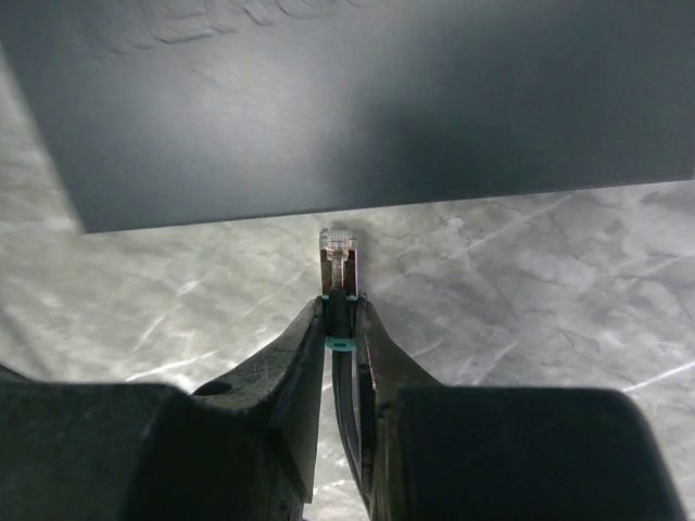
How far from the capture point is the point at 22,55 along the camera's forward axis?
0.128m

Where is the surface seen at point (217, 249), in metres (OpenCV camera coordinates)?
(-0.048, -0.003, 0.149)

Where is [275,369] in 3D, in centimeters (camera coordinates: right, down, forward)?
(-1.6, 2.3, 8.7)

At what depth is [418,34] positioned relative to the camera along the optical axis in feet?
0.359

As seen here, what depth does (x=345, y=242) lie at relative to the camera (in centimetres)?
13.6

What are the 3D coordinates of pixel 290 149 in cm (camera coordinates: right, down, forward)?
(-2.0, -3.3, 12.9)

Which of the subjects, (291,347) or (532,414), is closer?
(532,414)

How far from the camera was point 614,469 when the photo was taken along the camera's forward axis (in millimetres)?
30

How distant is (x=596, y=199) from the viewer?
0.122 m

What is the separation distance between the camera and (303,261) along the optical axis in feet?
0.479

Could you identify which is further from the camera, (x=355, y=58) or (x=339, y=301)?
(x=339, y=301)

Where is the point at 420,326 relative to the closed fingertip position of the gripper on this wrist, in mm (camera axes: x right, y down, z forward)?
(28, 6, 2)

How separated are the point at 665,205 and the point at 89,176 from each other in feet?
0.590

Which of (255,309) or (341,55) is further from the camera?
(255,309)

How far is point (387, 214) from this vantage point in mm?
134

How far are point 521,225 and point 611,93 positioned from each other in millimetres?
41

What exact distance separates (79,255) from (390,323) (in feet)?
0.392

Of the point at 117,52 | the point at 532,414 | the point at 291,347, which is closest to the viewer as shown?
the point at 532,414

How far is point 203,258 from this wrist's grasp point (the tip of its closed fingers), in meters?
0.052

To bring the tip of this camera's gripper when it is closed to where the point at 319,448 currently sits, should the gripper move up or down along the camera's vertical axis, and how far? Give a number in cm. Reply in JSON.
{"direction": "down", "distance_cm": 6.6}

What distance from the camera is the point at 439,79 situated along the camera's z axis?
114 mm

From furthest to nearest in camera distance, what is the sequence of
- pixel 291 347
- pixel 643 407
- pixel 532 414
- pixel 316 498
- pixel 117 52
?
pixel 316 498
pixel 643 407
pixel 117 52
pixel 291 347
pixel 532 414

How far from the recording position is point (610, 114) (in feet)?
0.363

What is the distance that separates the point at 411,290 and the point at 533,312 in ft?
0.136

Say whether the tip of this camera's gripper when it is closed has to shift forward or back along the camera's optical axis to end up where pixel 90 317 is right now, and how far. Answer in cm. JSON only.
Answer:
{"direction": "forward", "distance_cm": 2.5}

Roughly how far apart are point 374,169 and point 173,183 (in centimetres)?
6.7
